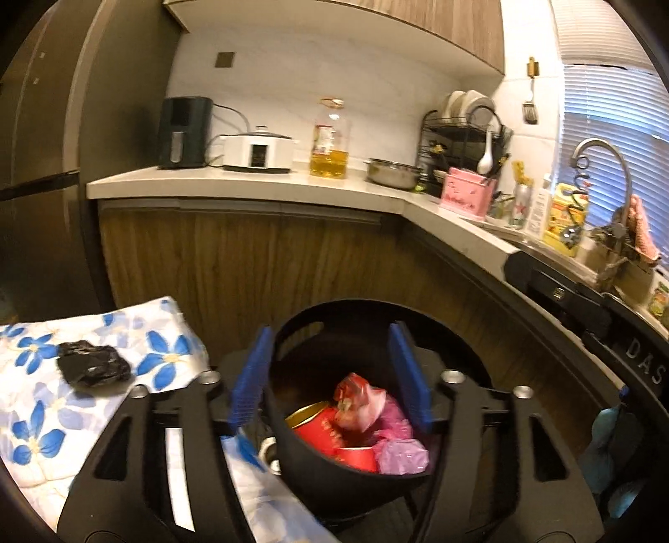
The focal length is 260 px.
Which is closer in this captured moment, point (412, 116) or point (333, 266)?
point (333, 266)

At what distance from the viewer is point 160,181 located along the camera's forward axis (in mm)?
544

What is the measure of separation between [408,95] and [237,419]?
56.91 inches

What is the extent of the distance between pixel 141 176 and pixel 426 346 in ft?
2.775

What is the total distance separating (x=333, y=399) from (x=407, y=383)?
0.298 m

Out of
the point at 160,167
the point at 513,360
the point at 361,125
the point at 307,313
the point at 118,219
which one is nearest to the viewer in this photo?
the point at 307,313

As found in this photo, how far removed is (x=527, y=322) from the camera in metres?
0.306

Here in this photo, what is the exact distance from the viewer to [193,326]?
762mm

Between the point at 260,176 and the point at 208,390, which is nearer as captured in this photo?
the point at 208,390

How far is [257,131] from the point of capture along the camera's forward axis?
0.861m

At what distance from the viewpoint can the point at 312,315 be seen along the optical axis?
11.26 inches

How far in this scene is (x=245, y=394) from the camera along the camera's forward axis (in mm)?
74

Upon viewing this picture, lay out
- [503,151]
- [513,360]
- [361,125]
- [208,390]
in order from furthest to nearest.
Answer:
[361,125] > [503,151] > [513,360] > [208,390]

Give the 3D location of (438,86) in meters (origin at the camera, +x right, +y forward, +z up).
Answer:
(0.592, 1.061, 1.000)

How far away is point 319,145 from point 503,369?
93.6 cm

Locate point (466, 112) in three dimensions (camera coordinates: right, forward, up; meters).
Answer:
(0.563, 0.812, 0.645)

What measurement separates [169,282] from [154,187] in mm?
298

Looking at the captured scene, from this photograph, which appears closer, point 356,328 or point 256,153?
point 356,328

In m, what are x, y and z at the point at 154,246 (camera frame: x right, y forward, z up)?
(-0.527, 0.627, 0.059)

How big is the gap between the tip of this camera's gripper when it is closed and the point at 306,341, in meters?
0.176

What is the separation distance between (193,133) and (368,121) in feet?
2.666

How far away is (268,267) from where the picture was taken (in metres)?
0.731

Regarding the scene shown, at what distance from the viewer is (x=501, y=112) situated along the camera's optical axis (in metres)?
0.843

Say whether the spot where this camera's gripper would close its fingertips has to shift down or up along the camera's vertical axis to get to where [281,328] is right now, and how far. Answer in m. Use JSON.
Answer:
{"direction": "down", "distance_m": 0.025}

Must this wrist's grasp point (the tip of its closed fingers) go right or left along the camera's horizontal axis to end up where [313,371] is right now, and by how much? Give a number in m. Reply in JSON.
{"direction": "left", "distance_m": 0.023}

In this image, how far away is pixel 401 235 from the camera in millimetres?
748

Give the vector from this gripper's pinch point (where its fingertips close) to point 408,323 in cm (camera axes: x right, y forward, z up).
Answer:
(9.8, 17.9, -3.8)
